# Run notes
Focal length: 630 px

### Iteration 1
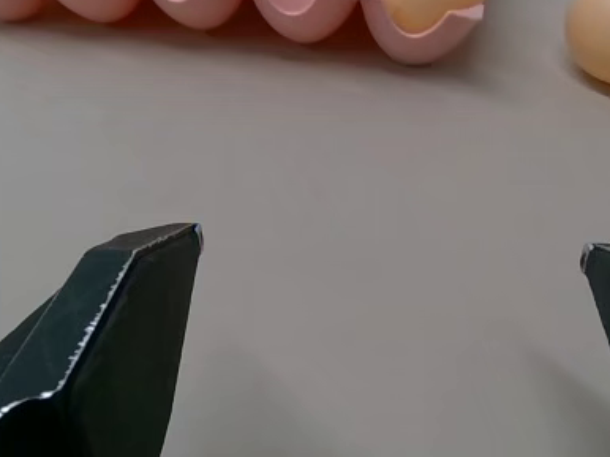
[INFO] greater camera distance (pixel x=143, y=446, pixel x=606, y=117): pixel x=606, y=117
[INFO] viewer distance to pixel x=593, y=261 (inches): 3.9
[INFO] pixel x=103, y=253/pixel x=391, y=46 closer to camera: pixel x=103, y=253

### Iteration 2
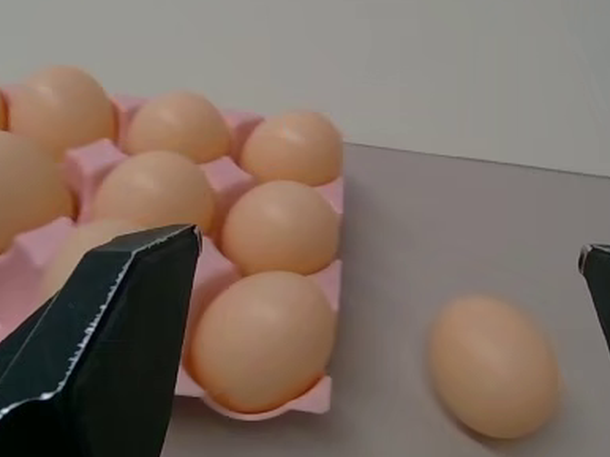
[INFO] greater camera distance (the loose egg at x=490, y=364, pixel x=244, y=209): pixel x=244, y=209
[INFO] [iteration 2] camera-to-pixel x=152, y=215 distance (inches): 8.3
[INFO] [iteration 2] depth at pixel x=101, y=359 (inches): 2.5
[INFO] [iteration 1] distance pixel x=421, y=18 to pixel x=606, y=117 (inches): 2.9
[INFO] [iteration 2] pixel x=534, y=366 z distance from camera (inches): 7.4
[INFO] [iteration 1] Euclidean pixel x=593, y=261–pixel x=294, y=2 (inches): 6.6
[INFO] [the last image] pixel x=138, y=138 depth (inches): 9.8
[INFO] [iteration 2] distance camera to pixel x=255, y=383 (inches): 7.0
